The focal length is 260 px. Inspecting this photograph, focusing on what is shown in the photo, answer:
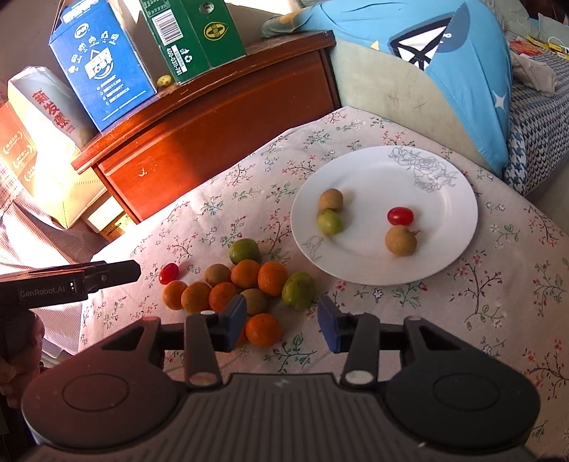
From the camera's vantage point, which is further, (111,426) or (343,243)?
(343,243)

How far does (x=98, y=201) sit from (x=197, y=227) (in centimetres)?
31.5

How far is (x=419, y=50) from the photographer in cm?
22.5

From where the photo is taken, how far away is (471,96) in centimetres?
20.3

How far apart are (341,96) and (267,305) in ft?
1.382

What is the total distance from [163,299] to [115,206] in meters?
0.378

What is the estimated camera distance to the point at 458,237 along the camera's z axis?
201mm

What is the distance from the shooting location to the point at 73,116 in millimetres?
375

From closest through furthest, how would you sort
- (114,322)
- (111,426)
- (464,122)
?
(111,426)
(464,122)
(114,322)

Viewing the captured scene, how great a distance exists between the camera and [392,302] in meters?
0.204

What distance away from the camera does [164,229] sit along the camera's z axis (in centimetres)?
38.8

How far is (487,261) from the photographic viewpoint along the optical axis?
0.185 m

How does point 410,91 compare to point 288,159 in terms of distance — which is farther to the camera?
point 288,159

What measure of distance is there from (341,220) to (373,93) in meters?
0.250

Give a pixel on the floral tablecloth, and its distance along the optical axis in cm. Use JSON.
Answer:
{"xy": [498, 284], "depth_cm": 16.9}

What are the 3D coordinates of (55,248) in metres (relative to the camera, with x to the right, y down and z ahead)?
(-0.492, 0.020, 0.424)

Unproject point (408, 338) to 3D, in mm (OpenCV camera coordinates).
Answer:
(40, 32, 73)

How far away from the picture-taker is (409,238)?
0.676 ft
